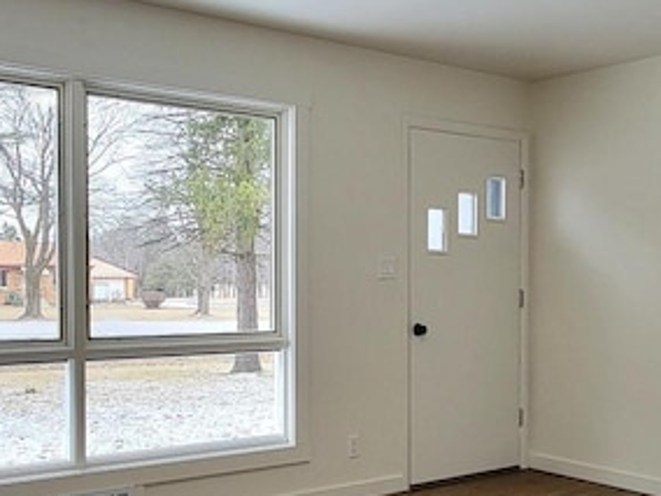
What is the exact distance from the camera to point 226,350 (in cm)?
455

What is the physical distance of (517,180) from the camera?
5725mm

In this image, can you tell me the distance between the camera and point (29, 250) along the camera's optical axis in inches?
157

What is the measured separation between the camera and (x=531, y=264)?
5.75m

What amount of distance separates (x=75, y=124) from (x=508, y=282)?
9.58 ft

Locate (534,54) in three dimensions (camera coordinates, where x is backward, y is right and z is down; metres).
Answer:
(-5.11, 1.19, -1.11)

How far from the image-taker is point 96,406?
414 cm

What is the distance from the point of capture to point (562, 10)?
4.25m

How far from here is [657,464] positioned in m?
4.93

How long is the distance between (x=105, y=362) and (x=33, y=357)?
1.13ft

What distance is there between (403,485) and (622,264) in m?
1.87

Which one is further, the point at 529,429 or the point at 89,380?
the point at 529,429

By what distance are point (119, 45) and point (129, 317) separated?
128 centimetres

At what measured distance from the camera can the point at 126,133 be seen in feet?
14.1

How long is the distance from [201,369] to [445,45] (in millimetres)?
2234

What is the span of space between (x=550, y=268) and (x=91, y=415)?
9.99ft

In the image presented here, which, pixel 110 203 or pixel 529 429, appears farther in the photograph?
pixel 529 429

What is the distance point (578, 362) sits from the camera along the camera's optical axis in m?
5.42

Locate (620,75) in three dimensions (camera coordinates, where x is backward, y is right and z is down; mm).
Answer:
(-5263, 1745, -1028)

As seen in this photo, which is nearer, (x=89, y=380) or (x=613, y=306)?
(x=89, y=380)

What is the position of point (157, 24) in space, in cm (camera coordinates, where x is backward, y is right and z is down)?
(-432, -83, -107)
